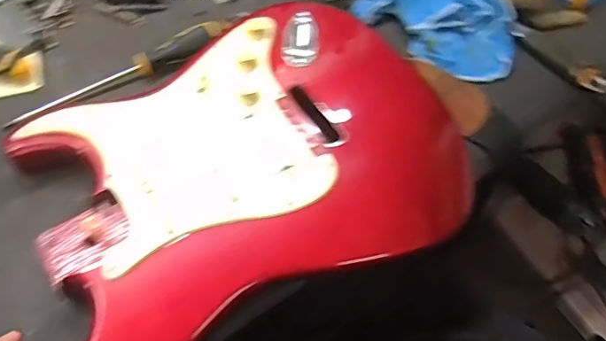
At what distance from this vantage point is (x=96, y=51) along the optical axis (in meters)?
0.572

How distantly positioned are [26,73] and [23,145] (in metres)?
0.119

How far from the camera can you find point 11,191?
46.2 cm

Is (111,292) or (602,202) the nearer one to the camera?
(111,292)

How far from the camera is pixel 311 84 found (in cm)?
51.1

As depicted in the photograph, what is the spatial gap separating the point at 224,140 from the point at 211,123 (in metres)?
0.023

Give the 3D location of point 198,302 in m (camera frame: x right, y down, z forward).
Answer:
(-0.083, 0.103, 0.393)

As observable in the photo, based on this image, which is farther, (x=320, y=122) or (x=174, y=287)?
(x=320, y=122)

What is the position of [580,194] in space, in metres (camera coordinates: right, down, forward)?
(0.504, 0.042, 0.927)

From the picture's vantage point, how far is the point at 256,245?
0.417 m

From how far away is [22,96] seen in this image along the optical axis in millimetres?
533

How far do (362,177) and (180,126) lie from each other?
0.179 meters

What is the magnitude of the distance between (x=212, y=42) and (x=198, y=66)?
2.17 inches

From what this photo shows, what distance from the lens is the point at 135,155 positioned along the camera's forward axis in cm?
44.2

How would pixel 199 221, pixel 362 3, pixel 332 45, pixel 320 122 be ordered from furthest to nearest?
pixel 362 3 > pixel 332 45 > pixel 320 122 > pixel 199 221

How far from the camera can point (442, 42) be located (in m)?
0.590

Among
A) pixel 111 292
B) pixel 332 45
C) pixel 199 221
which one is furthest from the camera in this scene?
pixel 332 45

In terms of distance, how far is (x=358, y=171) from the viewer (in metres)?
0.470

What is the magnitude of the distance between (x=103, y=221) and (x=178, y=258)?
0.083 metres

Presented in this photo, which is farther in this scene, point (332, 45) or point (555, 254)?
point (555, 254)

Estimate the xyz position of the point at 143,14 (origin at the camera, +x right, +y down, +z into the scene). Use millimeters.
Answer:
(-199, -193, 601)

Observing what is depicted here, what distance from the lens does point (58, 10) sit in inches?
23.05

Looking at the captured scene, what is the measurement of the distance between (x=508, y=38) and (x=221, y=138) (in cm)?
38.2
